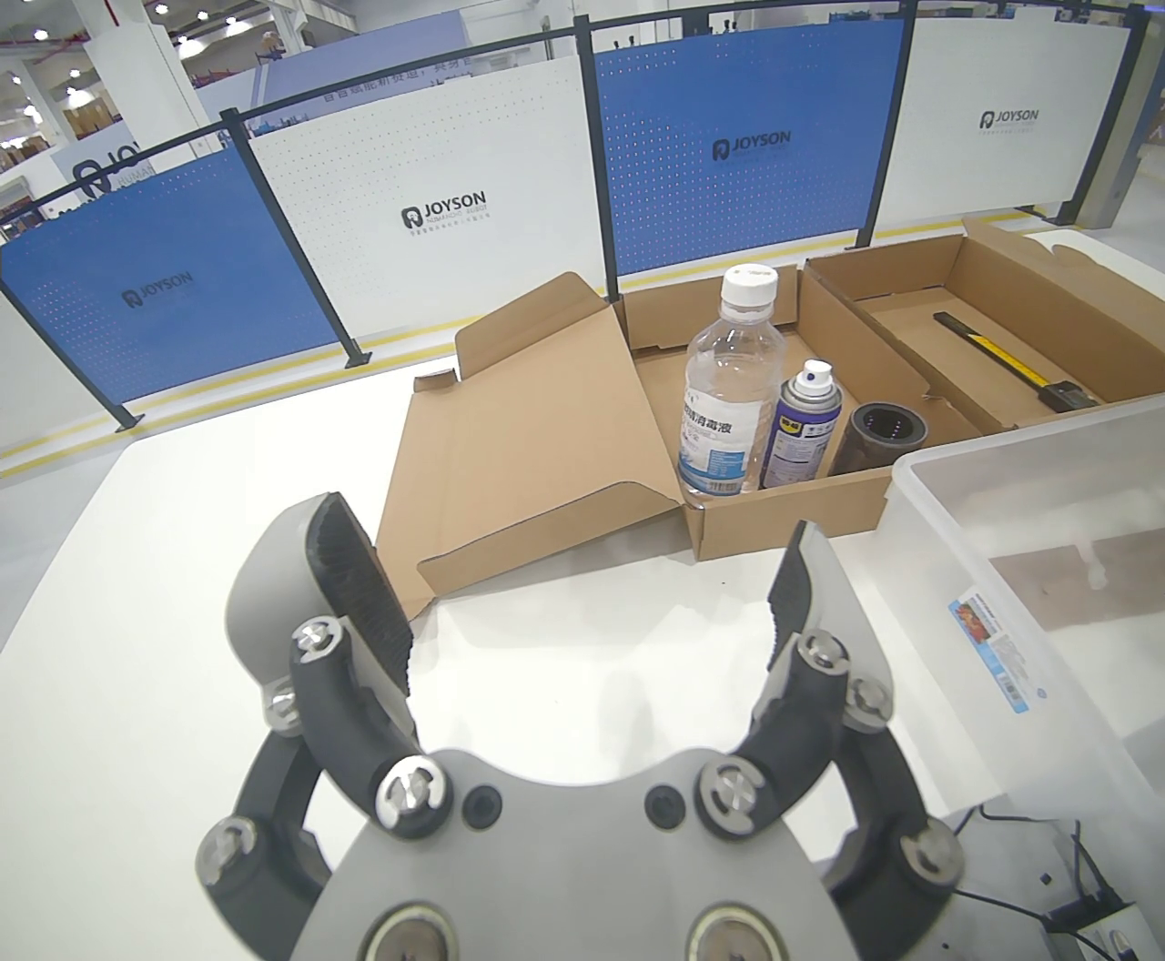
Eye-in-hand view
**Question:** Can you estimate how wide the black cylinder actually is (cm)?
**Answer:** about 5.7 cm

